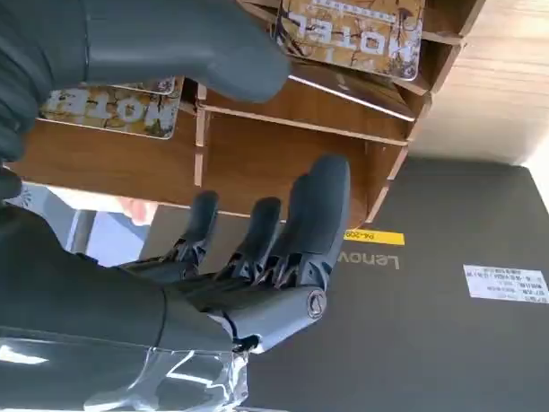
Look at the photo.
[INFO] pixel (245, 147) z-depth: 23.0 cm
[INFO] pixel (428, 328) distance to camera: 28.7 cm
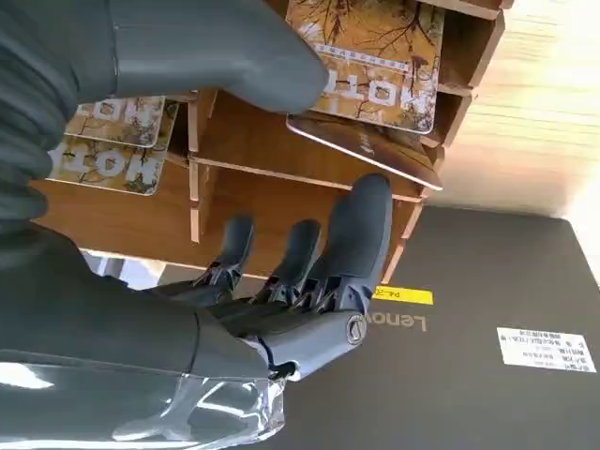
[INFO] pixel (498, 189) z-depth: 36.9 cm
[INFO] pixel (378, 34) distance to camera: 14.7 cm
